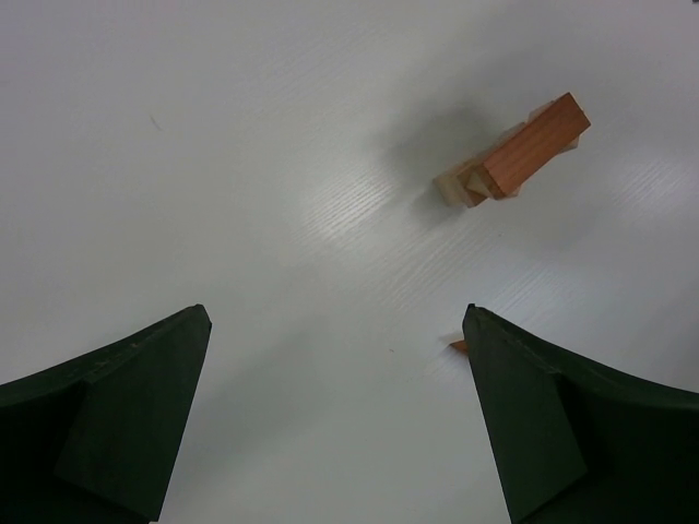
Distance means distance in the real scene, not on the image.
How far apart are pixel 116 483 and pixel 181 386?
0.119 ft

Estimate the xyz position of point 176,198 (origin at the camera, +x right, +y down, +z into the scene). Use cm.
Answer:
(-14.1, -5.1, 33.9)

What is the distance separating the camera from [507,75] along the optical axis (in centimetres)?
39.2

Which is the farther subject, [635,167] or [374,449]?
[635,167]

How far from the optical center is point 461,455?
38.4 cm

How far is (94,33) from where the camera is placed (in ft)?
1.075

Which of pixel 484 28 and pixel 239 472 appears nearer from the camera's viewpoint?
pixel 239 472

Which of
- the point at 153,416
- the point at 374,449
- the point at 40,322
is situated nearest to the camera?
the point at 153,416

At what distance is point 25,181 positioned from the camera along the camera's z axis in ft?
1.046

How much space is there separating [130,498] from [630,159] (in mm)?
480

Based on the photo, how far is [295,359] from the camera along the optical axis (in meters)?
0.356

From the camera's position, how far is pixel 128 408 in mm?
99

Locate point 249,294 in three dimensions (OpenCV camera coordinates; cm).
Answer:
(-8.5, 2.6, 34.9)

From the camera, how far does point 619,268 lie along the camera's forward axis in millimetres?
414

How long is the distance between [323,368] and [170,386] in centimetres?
24.8

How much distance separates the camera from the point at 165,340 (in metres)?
0.118

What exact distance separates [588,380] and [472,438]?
342 millimetres

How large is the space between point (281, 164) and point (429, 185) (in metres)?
0.130

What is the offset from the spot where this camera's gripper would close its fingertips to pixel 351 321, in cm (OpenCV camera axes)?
(0.5, 3.2, 21.6)

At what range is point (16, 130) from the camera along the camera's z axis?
0.318 meters

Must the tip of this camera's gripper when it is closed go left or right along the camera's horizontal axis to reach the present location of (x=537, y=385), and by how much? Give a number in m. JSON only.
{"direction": "right", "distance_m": 0.046}

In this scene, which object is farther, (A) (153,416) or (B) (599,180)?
(B) (599,180)

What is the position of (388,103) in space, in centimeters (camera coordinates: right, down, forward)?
(3.0, -13.9, 37.1)

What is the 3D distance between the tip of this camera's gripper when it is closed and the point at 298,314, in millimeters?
213

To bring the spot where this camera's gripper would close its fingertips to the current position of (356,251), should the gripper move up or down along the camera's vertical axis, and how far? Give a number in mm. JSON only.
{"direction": "up", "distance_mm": 28}

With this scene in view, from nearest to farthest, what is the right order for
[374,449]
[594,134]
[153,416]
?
[153,416] < [374,449] < [594,134]

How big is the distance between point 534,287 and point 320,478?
0.256 metres
